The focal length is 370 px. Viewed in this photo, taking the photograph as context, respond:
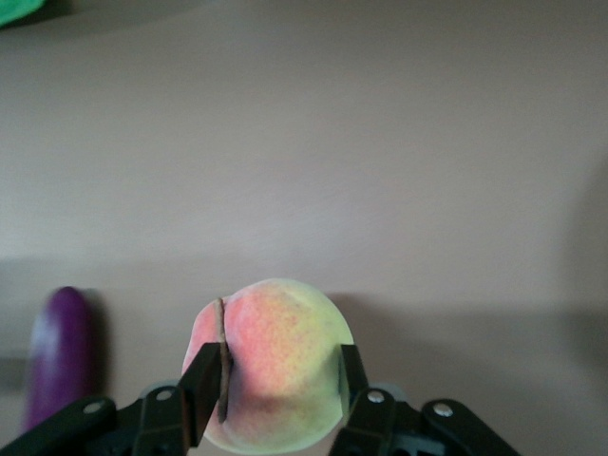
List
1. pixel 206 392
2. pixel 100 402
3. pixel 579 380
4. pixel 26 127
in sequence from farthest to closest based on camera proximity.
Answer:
1. pixel 26 127
2. pixel 579 380
3. pixel 206 392
4. pixel 100 402

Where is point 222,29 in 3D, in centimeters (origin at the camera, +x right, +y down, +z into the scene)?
(-6.7, -16.0, 29.3)

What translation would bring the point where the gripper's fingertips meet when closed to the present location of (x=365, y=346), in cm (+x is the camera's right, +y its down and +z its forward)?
(4.9, 1.7, 7.8)

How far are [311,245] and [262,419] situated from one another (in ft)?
0.445

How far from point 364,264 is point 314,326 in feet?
0.346

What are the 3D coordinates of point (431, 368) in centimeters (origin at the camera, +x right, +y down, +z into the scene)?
(7.9, 8.8, 23.1)

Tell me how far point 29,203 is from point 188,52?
18.9cm

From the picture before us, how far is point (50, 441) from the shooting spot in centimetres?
9.4

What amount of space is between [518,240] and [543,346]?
6.4cm

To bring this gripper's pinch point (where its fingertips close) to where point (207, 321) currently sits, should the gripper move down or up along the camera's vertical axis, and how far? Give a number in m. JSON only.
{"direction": "up", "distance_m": 0.019}

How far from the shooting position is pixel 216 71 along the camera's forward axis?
290mm

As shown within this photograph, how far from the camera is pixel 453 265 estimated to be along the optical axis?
0.235 m

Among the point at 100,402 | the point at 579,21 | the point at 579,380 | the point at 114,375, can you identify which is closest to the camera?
the point at 100,402

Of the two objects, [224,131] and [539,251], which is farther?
[224,131]

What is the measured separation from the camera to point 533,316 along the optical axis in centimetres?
22.1

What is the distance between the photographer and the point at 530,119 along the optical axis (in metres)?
0.235

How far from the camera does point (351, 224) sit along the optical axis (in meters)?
0.252

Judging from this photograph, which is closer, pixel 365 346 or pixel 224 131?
pixel 365 346

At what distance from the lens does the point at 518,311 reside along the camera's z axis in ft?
0.732

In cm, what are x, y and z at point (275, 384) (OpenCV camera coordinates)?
(-1.1, 5.8, 13.7)

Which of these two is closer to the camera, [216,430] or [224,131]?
[216,430]

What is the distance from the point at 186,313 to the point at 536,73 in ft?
0.956

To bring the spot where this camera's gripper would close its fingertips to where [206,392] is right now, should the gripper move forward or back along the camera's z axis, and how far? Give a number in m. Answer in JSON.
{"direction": "back", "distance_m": 0.030}

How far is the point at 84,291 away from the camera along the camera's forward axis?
29.3cm

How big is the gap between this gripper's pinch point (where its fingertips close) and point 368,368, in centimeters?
9.6

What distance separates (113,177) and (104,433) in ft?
0.800

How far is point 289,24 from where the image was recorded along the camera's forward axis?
28.1cm
